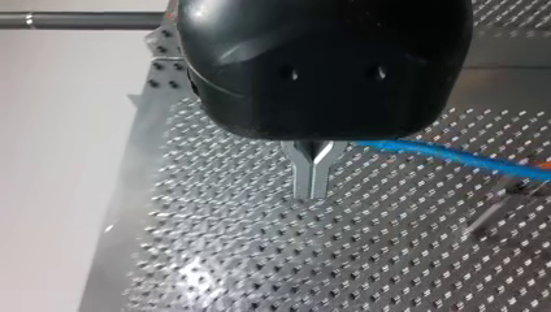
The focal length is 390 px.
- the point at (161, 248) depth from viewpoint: 0.45 meters
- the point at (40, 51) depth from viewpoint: 0.62 meters
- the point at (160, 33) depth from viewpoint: 0.59 meters
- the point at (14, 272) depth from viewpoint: 0.46 meters
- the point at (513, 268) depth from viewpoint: 0.40 meters
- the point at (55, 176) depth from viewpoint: 0.51 meters
